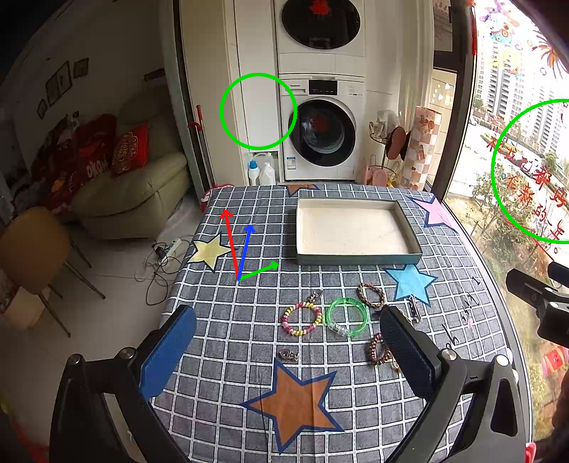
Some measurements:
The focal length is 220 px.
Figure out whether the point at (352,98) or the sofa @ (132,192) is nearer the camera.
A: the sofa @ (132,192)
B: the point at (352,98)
A

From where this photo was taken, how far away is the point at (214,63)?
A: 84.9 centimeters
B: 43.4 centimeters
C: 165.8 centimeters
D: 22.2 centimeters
A

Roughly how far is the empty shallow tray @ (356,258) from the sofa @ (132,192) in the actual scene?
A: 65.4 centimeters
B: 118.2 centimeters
B

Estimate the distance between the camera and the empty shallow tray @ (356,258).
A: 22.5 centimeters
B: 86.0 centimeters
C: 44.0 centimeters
C

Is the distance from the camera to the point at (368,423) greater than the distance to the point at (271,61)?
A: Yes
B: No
B

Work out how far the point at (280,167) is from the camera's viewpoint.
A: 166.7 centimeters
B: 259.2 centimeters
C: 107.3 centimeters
A

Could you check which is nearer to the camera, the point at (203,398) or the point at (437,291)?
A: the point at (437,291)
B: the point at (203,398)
B

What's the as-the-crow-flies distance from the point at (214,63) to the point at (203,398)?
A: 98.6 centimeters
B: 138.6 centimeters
B

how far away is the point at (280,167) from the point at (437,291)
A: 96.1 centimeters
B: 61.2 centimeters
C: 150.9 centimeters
C

